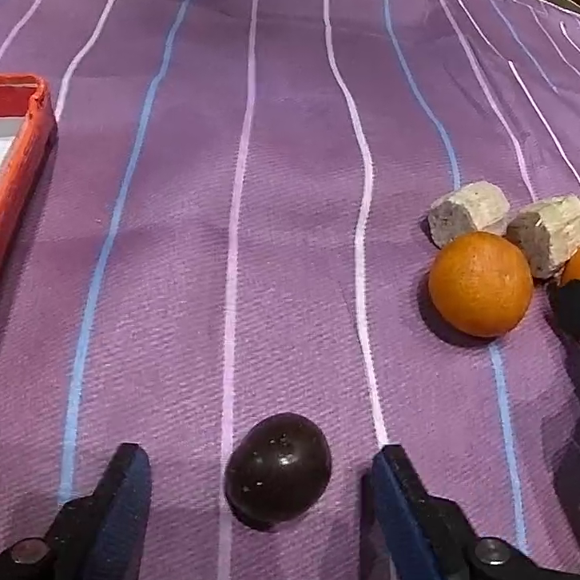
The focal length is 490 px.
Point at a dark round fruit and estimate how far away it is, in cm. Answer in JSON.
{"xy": [279, 468], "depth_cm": 10.8}
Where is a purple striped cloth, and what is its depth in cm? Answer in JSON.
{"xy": [270, 93], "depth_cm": 20.3}
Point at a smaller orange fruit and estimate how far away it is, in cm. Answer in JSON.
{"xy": [478, 281], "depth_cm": 13.6}
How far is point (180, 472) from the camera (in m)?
0.12
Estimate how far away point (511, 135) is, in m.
0.21
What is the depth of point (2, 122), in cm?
17.2
